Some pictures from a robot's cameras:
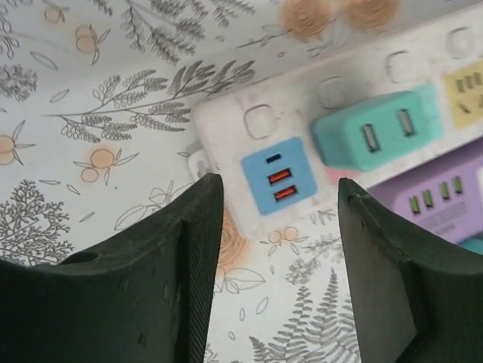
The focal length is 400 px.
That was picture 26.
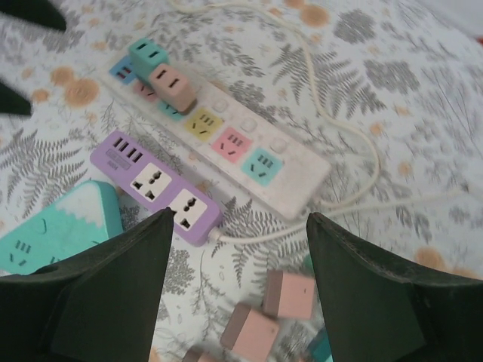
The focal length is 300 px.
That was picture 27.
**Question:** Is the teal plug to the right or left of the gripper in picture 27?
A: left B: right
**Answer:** A

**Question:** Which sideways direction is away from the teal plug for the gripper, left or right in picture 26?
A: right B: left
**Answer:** B

